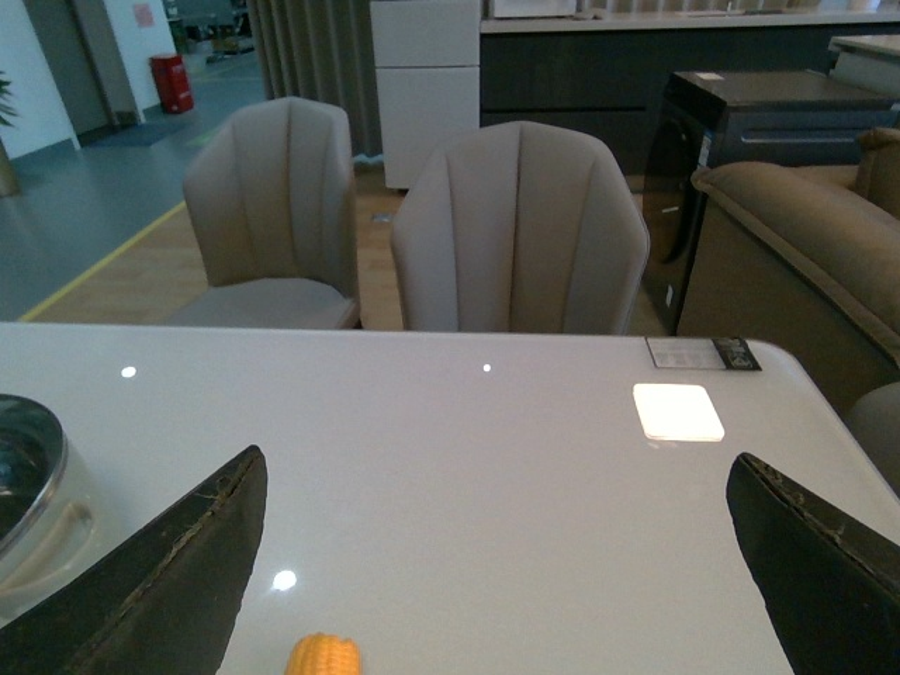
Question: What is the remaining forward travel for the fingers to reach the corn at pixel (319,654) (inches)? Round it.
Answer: around 6 inches

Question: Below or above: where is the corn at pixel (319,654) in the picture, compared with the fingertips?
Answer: below

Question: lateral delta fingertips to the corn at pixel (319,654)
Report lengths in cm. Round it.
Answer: 10 centimetres left

